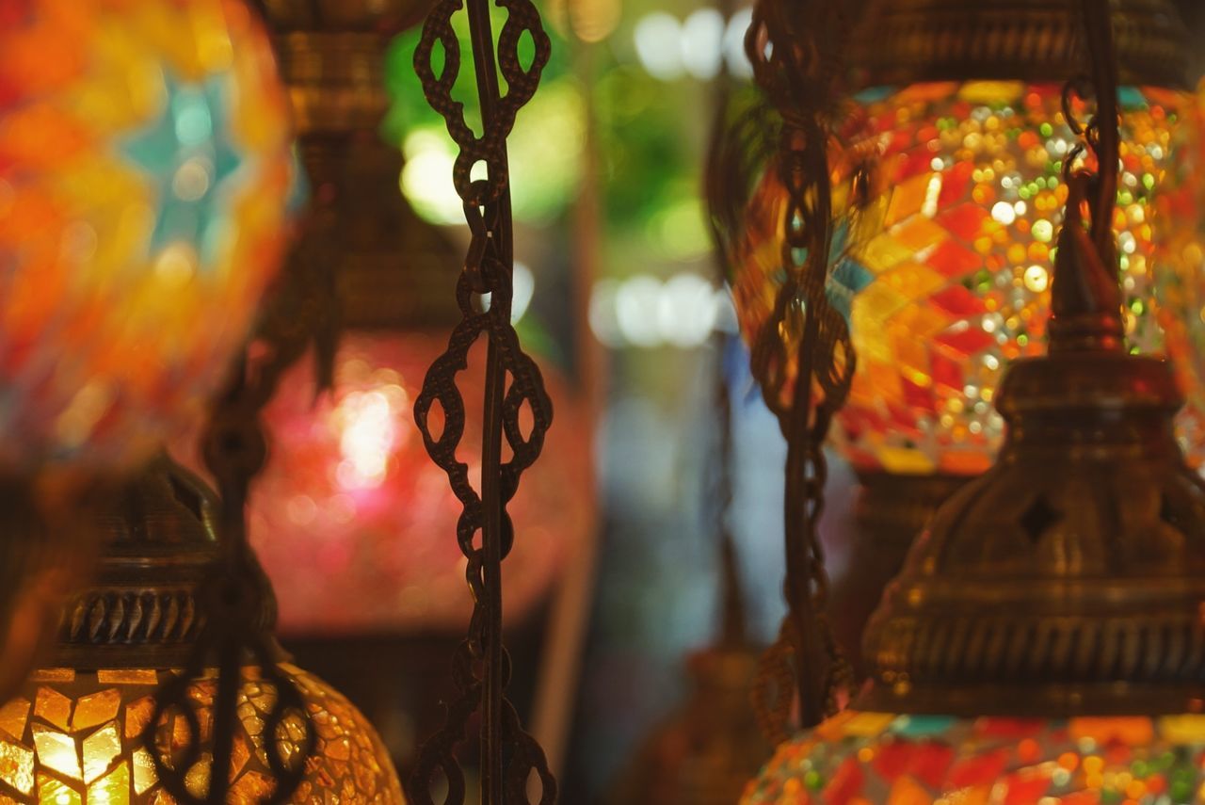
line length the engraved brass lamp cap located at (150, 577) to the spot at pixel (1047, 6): 41.9 centimeters.
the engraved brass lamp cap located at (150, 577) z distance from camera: 116.4 centimeters.
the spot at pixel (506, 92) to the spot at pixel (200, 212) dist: 17.9 centimeters.
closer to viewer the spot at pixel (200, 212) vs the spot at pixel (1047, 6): The spot at pixel (200, 212).
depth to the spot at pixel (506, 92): 108.8 centimeters.
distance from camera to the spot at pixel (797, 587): 120.1 centimeters.
